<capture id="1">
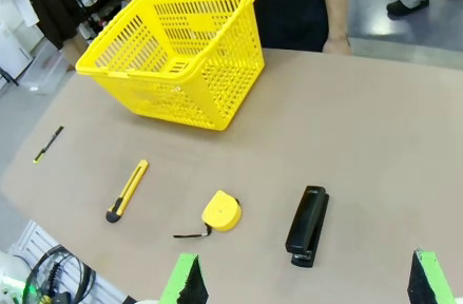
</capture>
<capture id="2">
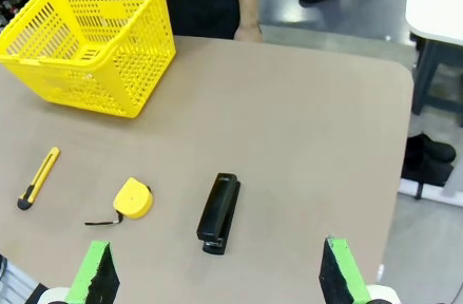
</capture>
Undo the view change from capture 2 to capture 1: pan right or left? Right.
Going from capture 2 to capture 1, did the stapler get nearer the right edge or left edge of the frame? Right edge.
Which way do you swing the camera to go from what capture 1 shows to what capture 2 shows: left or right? Right.
